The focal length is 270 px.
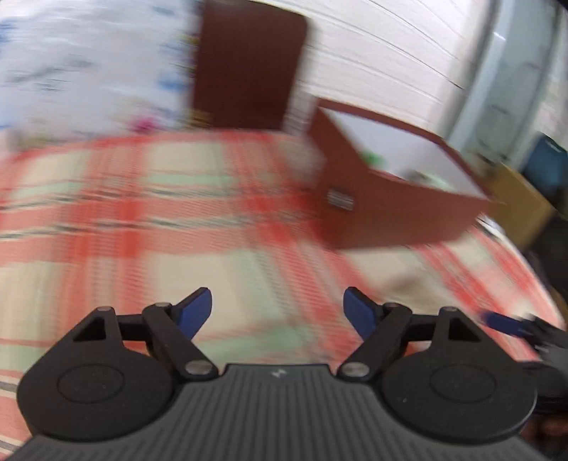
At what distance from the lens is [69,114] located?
29.4 cm

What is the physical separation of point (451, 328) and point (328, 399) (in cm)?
6.0

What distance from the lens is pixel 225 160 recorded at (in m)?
0.35

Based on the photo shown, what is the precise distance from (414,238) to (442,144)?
236mm

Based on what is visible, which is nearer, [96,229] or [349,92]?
[96,229]

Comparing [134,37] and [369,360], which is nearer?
[369,360]

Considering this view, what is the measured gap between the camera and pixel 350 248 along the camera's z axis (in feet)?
0.92

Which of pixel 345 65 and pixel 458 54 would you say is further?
pixel 458 54

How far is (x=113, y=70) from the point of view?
28.7 cm

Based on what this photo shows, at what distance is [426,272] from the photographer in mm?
289

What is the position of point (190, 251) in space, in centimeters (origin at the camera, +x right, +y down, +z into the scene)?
(-7.7, 2.0, 22.9)

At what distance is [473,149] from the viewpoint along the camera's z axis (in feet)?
2.62

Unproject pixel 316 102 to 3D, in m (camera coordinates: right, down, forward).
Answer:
(0.053, -0.166, 0.317)

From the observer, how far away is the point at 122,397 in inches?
1.71

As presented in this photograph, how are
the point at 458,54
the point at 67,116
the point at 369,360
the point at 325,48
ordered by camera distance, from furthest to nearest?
the point at 458,54 → the point at 325,48 → the point at 67,116 → the point at 369,360

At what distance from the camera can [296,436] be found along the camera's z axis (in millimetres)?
39

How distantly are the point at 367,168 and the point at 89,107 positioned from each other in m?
0.41

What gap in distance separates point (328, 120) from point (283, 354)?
24.2 cm

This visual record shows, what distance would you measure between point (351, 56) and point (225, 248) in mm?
462

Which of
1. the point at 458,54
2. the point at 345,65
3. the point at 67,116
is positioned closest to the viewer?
the point at 67,116

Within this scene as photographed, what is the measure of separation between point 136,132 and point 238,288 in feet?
1.07

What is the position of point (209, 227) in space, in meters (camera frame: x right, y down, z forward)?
(-0.066, -0.002, 0.257)

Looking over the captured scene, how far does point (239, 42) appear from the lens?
33.8cm
